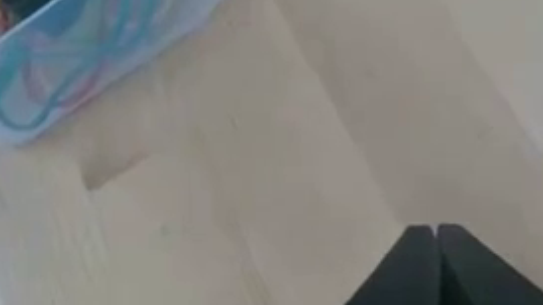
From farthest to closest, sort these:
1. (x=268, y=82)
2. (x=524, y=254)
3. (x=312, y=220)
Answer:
1. (x=268, y=82)
2. (x=312, y=220)
3. (x=524, y=254)

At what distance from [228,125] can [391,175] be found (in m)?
0.06

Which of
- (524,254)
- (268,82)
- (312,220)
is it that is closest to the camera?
(524,254)

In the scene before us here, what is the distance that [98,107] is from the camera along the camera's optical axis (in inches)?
10.04

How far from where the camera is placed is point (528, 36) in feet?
0.62

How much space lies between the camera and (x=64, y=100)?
9.97 inches

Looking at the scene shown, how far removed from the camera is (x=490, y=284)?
0.266 ft

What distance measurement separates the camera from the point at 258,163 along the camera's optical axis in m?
0.22

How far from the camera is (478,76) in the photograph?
0.636ft

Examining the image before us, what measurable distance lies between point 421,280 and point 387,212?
0.368 feet

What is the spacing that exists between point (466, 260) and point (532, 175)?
10.0 cm

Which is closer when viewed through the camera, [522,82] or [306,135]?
[522,82]

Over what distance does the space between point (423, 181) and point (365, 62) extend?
4.6 cm

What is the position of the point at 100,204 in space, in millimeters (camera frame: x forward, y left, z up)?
(242, 60, -19)

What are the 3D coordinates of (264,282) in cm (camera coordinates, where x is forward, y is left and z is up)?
(20.6, 0.2, -4.1)

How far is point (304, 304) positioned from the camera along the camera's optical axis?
19.8 centimetres

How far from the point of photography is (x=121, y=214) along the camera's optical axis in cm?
23.7

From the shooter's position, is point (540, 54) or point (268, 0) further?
point (268, 0)

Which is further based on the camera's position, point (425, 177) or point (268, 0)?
point (268, 0)

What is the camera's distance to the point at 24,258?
0.820 feet

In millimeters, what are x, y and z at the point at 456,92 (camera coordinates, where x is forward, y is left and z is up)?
(196, -58, 19)

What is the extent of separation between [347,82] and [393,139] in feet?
0.09

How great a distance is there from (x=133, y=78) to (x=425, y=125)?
114 mm
